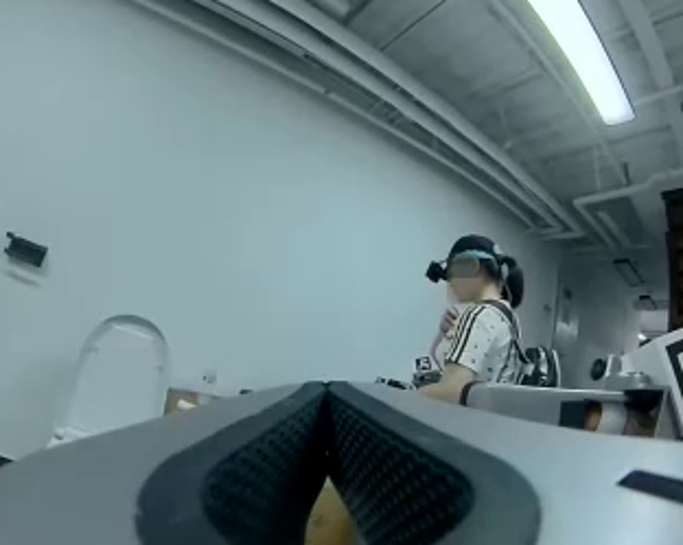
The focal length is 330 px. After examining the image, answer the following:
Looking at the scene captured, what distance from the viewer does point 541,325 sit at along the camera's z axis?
10.920 feet

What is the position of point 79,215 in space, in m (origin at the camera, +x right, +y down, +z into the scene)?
(-1.157, -0.222, 1.197)

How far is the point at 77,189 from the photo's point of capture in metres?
1.18

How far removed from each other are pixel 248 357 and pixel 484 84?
7.366 ft

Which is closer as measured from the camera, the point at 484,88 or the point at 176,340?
the point at 176,340

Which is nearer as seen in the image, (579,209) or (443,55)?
(443,55)

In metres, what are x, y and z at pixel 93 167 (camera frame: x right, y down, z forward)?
(-1.132, -0.452, 1.216)

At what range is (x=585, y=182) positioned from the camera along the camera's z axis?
103.93 inches

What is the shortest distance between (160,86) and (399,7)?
4.522ft

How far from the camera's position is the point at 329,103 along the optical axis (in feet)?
6.28

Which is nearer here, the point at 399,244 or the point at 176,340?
the point at 176,340

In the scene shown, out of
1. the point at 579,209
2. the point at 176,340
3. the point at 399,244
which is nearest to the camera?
the point at 176,340

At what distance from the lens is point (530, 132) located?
224.7 centimetres

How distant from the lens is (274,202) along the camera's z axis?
5.616 ft

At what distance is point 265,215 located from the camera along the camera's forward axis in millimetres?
1686

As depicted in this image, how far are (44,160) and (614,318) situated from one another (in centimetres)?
592.1

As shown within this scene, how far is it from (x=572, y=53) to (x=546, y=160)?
5.072 feet

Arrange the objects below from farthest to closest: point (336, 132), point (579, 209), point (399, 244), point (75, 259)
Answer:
point (579, 209)
point (399, 244)
point (336, 132)
point (75, 259)

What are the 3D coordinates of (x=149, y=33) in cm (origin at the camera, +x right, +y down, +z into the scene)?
(-101.3, -124.3, 129.8)

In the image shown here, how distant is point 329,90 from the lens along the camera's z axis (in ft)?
5.88

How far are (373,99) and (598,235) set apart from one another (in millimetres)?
2908

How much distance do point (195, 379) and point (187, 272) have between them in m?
0.52

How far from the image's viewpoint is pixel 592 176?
252.7cm
